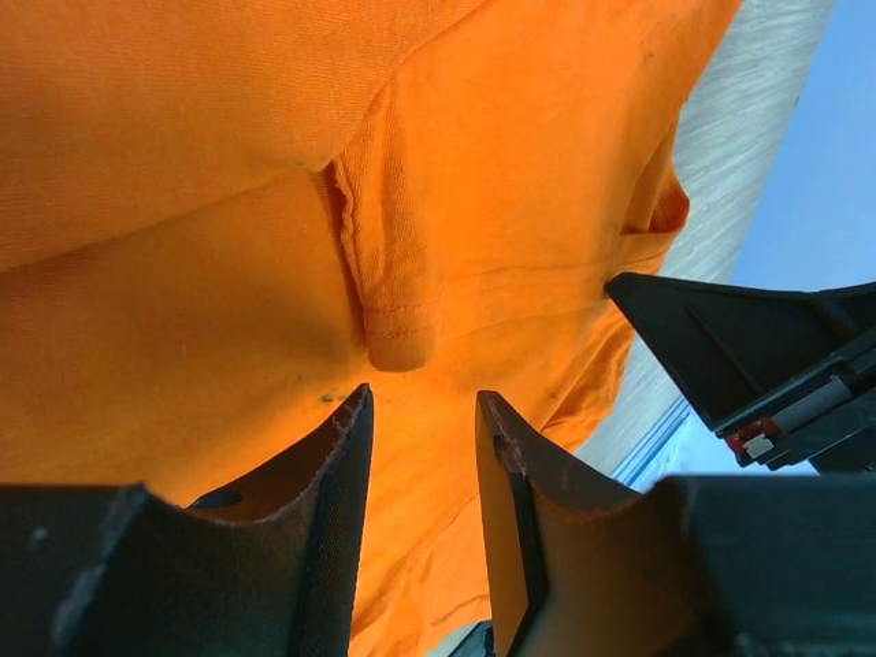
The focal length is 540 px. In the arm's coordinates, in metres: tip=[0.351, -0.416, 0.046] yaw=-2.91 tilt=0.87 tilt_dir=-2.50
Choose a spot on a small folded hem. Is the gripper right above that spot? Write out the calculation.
Small folded hem: at (397, 329)
Where the gripper would land: (384, 372)
Offset right in the picture ~ 0.004 m
Offset up in the picture ~ 0.013 m
Picture right, in the arm's axes = (cos(yaw), sin(yaw)) = (cos(-2.91), sin(-2.91)) = (-0.973, -0.230)
Picture up, in the arm's axes = (-sin(yaw), cos(yaw)) = (0.230, -0.973)
Move = offset right * picture right + offset up * picture up = 0.004 * (-0.973, -0.230) + 0.013 * (0.230, -0.973) = (-0.001, -0.014) m
Goal = tip + move = (0.351, -0.416) + (-0.001, -0.014) = (0.350, -0.430) m
Length of the move = sqrt((-0.001)**2 + (-0.014)**2) = 0.014 m
Lined up (within 0.02 m)? 0.014 < 0.02, so yes
